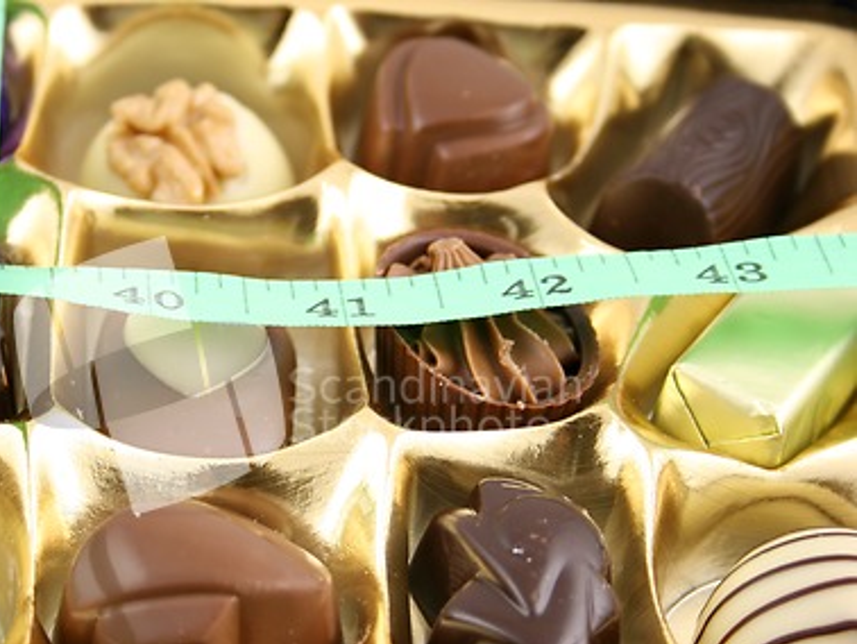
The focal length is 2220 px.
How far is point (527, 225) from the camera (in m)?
0.317
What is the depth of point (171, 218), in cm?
31.2
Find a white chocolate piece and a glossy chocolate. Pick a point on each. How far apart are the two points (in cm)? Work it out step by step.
White chocolate piece: pixel (232, 189), depth ≈ 32.2 cm
Glossy chocolate: pixel (196, 592), depth ≈ 25.9 cm
Offset across the image ≈ 5.2 cm
Depth offset = 32.2 - 25.9 = 6.3 cm
Straight-line distance = sqrt(offset across the image^2 + depth offset^2) = sqrt(5.2^2 + 6.3^2) = 8.2 cm
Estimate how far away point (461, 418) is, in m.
0.290
